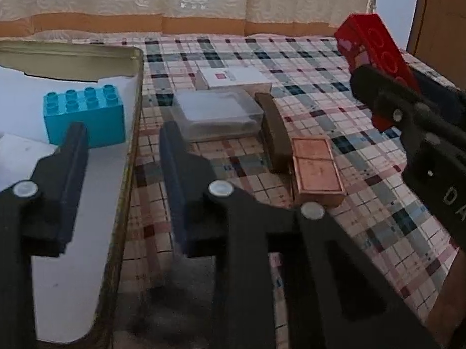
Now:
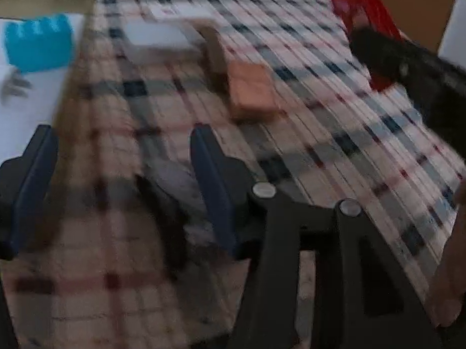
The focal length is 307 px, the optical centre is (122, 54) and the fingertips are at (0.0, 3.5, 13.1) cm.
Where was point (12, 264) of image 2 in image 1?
out of view
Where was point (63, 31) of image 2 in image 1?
[112, 107]
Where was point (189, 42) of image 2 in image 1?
[247, 115]
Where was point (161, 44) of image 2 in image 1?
[219, 119]
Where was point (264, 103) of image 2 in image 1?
[329, 186]
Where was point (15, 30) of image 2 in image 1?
[57, 104]
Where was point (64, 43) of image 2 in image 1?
[114, 122]
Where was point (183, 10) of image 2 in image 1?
[237, 73]
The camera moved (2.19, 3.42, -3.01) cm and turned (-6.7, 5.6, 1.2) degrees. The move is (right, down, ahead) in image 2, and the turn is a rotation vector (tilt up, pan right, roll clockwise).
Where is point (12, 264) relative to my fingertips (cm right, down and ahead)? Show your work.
Same point in image 1: out of view, so can't triangulate
Depth ≈ 12.7 cm
Right of the camera ≈ -5.8 cm
Down from the camera ≈ 11.2 cm
Offset = (right, down, depth) - fingertips = (-5.8, 11.2, 12.7) - (0.0, 3.5, 13.1) = (-5.8, 7.7, -0.4) cm
Between the fingers? no
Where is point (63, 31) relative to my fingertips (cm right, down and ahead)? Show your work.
Same point in image 1: (112, 107)
Lens distortion: small
With the camera's turn undone = (112, 107) rotated by (6.7, -5.6, -1.2) degrees = (83, 71)
Disparity in y = 71 - 31 = 40 px
Pixels from centre = 71 - 54 = 17 px
Depth = (focal length * move down - pixels from centre * move ahead) / disparity = (307 * 3.42 - 17 * (-3.01)) / 40 = (1049.94 - (-51.17)) / 40 = 1101.11 / 40 = 27.5 cm
Right of the camera = (x - centre x) * depth / focal length = (63 - 122) * 27.5 / 307 = -5.3 cm
Down from the camera = (y - centre y) * depth / focal length = (31 - 54) * 27.5 / 307 = -2.1 cm
Offset = (right, down, depth) - fingertips = (-5.3, -2.1, 27.5) - (0.0, 3.5, 13.1) = (-5.3, -5.6, 14.4) cm
Between the fingers? no
